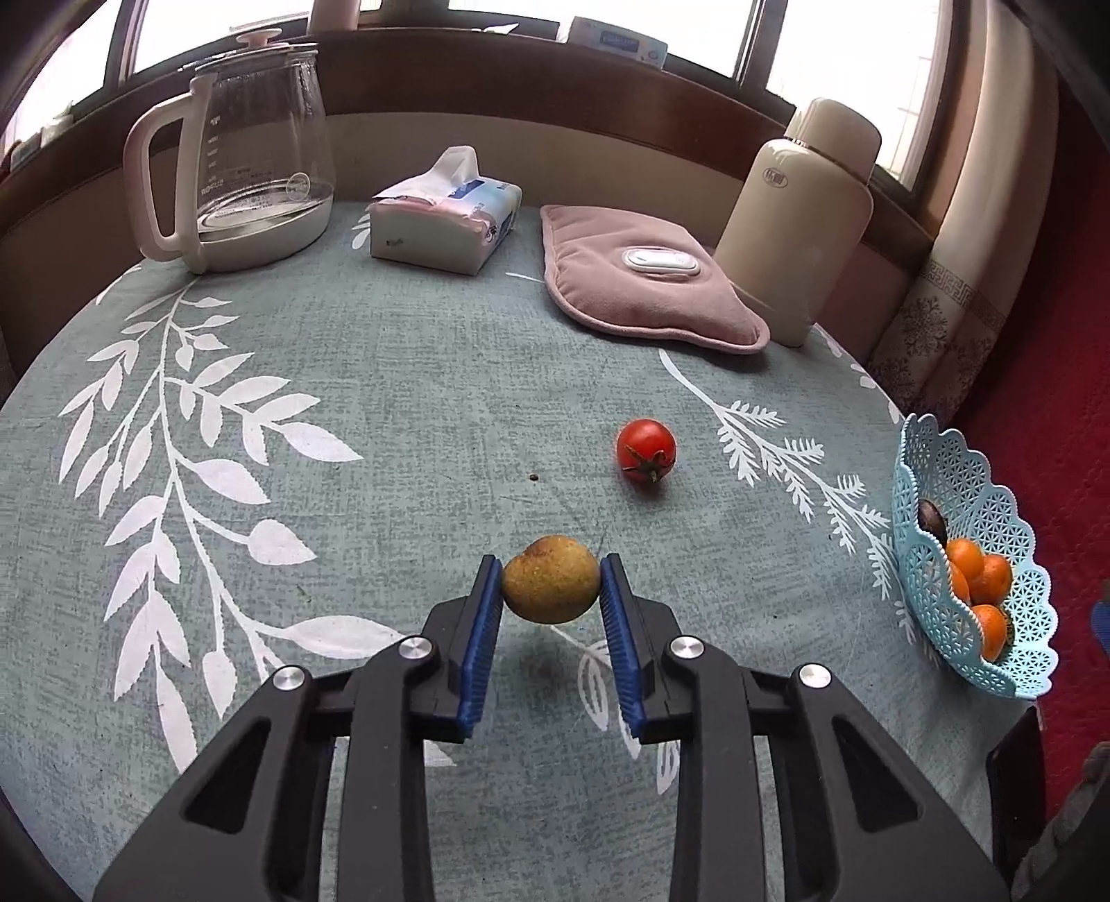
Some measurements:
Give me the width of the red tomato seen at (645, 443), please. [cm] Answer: 2.7
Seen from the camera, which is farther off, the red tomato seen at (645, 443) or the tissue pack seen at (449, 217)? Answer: tissue pack
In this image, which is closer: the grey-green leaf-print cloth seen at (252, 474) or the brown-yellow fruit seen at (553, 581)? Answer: brown-yellow fruit
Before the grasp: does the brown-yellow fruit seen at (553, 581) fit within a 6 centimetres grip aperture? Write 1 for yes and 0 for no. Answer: 1
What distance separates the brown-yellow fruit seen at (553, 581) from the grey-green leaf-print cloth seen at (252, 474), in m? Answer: 0.133
